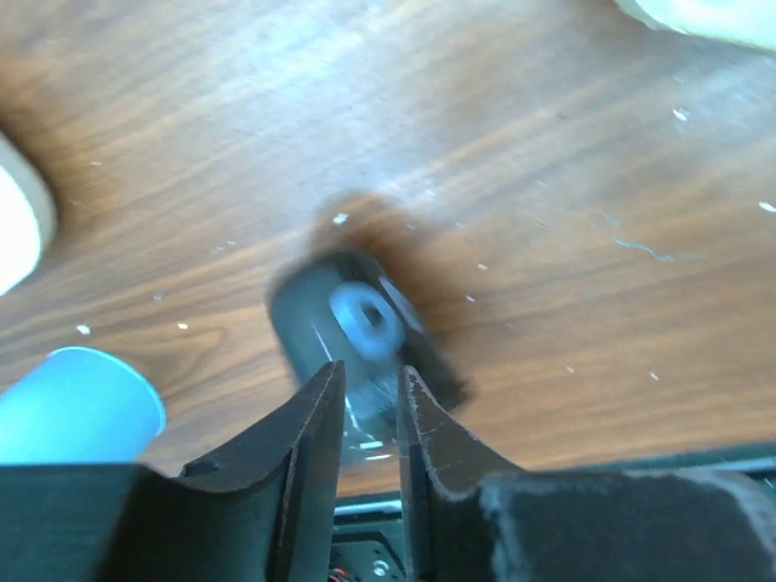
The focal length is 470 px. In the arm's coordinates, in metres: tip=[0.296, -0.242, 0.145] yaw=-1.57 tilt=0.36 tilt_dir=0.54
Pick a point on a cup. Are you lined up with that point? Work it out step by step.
Cup: pixel (85, 406)
Spot straight below the gripper: (423, 220)
Error right in the picture ≈ -0.228 m
Error up in the picture ≈ -0.142 m
Picture right, in the arm's axes = (cos(yaw), sin(yaw)) = (cos(-1.57), sin(-1.57)) = (0.001, -1.000)
Picture up, in the arm's axes = (-sin(yaw), cos(yaw)) = (1.000, 0.001)
Move = error right * picture right + error up * picture up = -0.228 * (0.001, -1.000) + (-0.142) * (1.000, 0.001) = (-0.142, 0.228) m
New position = tip + move = (0.296, -0.242) + (-0.142, 0.228) = (0.154, -0.014) m
Distance to move = sqrt((-0.142)^2 + 0.228^2) = 0.269 m
Lined up (within 0.02 m)? 0.269 >= 0.02, so no
